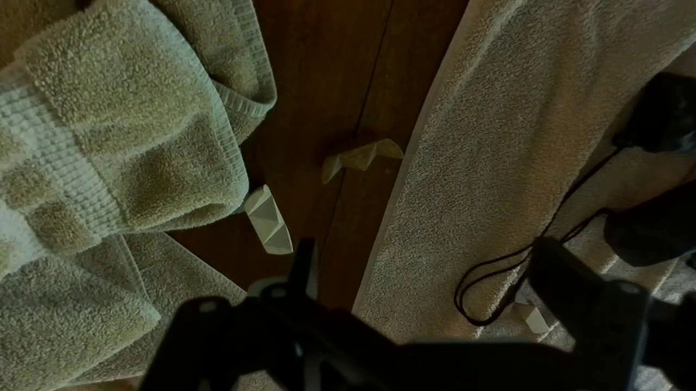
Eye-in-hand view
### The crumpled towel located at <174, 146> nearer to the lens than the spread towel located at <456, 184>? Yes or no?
yes

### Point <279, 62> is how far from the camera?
31.7 centimeters

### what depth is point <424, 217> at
41.4 centimeters

